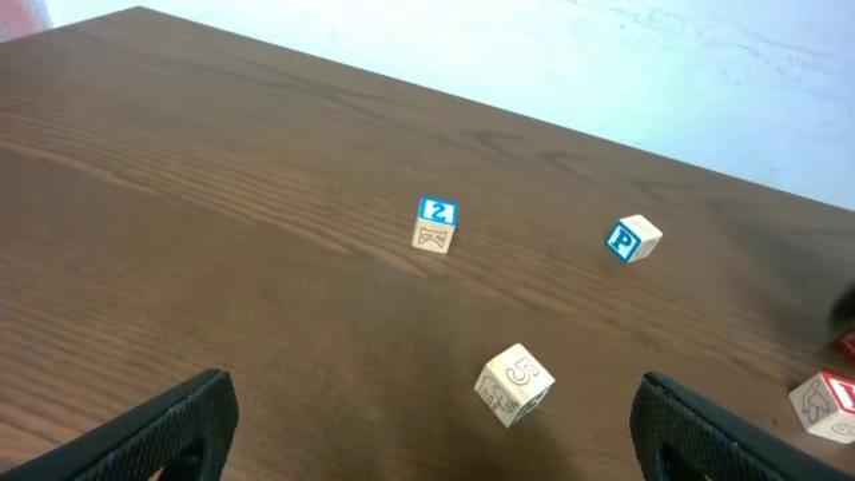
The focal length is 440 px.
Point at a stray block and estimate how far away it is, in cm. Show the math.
Location: (823, 396)
Edge pixels: (822, 373), (822, 436)
Apparent size = 436 - 373 = 63 px
Actual size ≈ 4.1 cm
Depth = focal length · actual size / apparent size = 440 · 4.1 / 63 = 28.6 cm
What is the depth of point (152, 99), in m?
0.43
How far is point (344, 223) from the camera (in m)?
0.35
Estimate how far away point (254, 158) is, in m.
0.39
